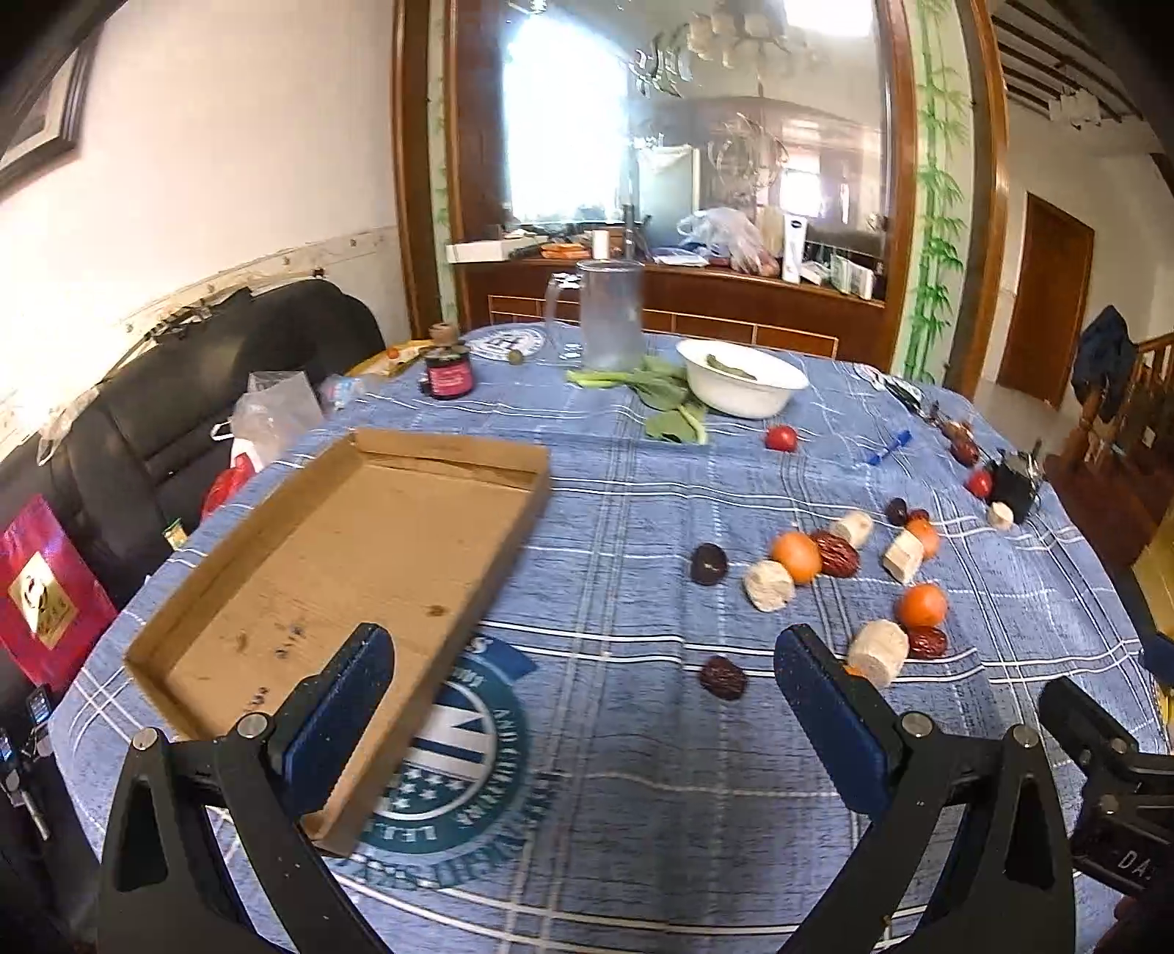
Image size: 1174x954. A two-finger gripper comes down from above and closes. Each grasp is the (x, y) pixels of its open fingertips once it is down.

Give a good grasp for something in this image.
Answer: [[886, 536], [931, 574]]

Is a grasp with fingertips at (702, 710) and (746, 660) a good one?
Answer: Yes

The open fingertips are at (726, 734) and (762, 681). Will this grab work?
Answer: No

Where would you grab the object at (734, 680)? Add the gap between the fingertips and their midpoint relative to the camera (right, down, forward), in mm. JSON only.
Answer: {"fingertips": [[702, 707], [740, 658]], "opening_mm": 39, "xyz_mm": [72, 99, 215]}

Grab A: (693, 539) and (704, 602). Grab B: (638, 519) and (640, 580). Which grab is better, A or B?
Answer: A

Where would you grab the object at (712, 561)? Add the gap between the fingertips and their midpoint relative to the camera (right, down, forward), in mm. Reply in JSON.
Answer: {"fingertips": [[674, 569], [740, 567]], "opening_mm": 45, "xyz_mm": [80, 48, 282]}

